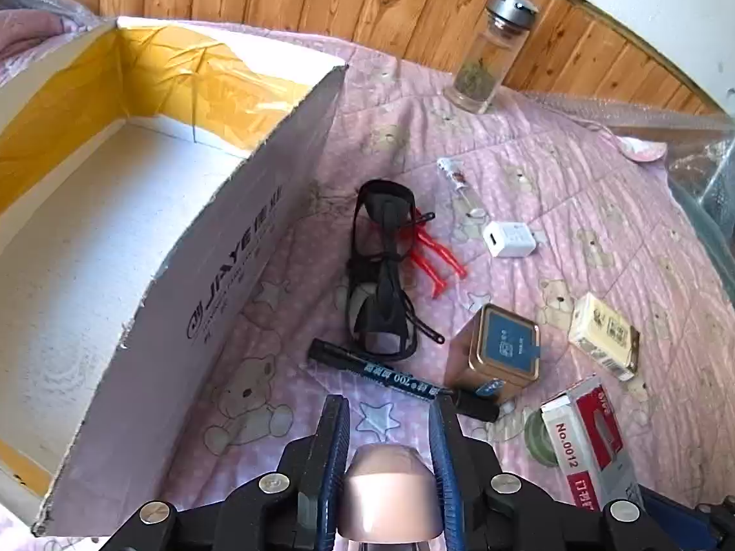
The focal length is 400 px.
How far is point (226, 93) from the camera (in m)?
0.267
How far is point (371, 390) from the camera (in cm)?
25.3
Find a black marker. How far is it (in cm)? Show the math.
Location: (323, 353)
Edge pixels: (308, 347), (498, 415)
Apparent span = sqrt((498 - 308)^2 + (415 - 347)^2) = 202 px
True span ≈ 13.5 cm
Distance from the camera = focal length * true span / apparent span = 400 * 13.5 / 202 = 26.7 cm
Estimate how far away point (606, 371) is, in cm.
32.7
